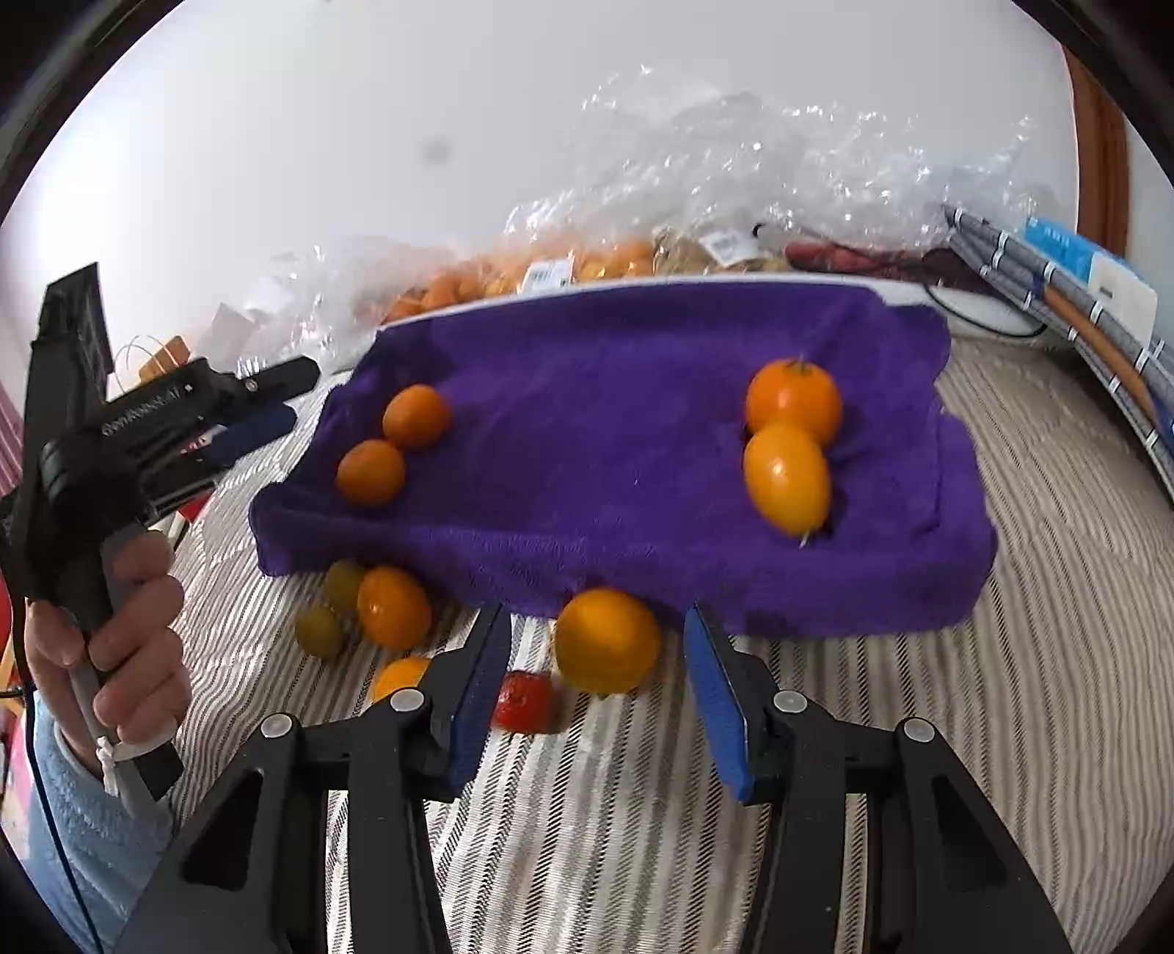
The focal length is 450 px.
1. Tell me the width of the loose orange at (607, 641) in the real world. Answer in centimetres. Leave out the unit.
3.3
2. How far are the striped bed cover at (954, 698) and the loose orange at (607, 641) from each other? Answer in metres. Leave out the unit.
0.122
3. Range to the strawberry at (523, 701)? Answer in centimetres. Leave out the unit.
12.9
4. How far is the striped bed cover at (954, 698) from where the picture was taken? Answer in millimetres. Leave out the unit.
105
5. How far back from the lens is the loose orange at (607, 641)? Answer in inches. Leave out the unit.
5.1
